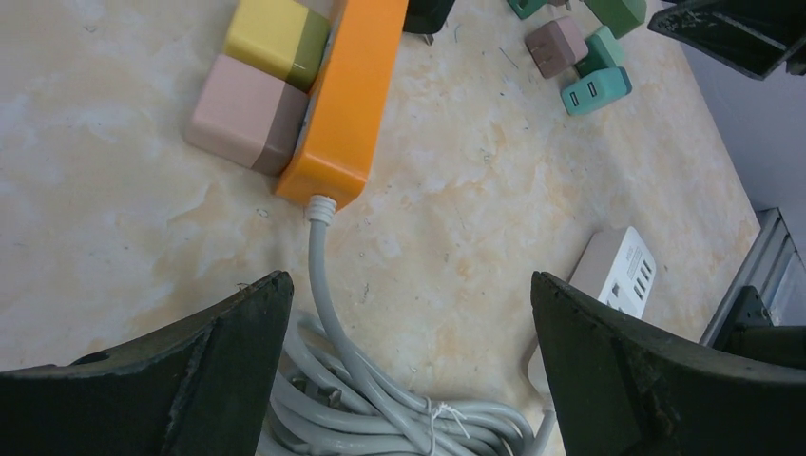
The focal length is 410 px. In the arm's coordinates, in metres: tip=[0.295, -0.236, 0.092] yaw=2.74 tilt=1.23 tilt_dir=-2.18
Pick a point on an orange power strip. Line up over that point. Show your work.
Orange power strip: at (326, 171)
Spot straight below the gripper: (332, 303)
Offset right in the image ≈ -0.024 m
Offset up in the image ≈ 0.049 m
Image right, in the arm's axes = (cos(yaw), sin(yaw)) = (cos(2.74), sin(2.74)) = (-0.920, 0.391)
Image up, in the arm's axes = (-sin(yaw), cos(yaw)) = (-0.391, -0.920)
Move = offset right * image right + offset up * image up = -0.024 * (-0.920, 0.391) + 0.049 * (-0.391, -0.920) = (0.003, -0.054) m
Goal = tip + move = (0.295, -0.236) + (0.003, -0.054) = (0.298, -0.290) m
Length of the move = sqrt(0.003^2 + (-0.054)^2) = 0.054 m
Already lined up (within 0.02 m)? 0.054 >= 0.02, so no
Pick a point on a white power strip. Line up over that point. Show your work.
White power strip: at (614, 275)
Spot straight below the gripper: (332, 303)
Offset right in the image ≈ 0.204 m
Offset up in the image ≈ 0.031 m
Image right, in the arm's axes = (cos(yaw), sin(yaw)) = (cos(2.74), sin(2.74)) = (-0.920, 0.391)
Image up, in the arm's axes = (-sin(yaw), cos(yaw)) = (-0.391, -0.920)
Move = offset right * image right + offset up * image up = 0.204 * (-0.920, 0.391) + 0.031 * (-0.391, -0.920) = (-0.200, 0.051) m
Goal = tip + move = (0.295, -0.236) + (-0.200, 0.051) = (0.095, -0.185) m
Length of the move = sqrt((-0.200)^2 + 0.051^2) = 0.206 m
Already lined up (within 0.02 m)? 0.206 >= 0.02, so no
